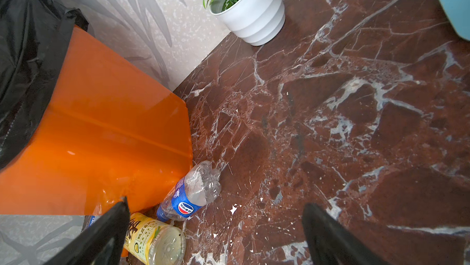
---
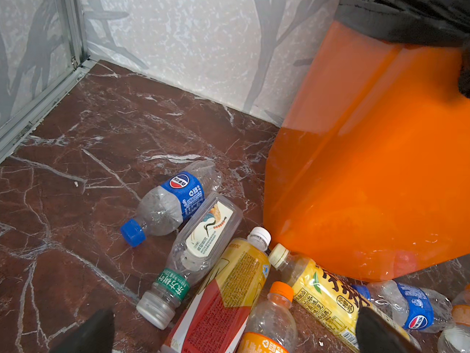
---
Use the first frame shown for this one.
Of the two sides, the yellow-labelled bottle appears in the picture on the left.
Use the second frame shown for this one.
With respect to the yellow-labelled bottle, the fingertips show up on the left side of the frame.
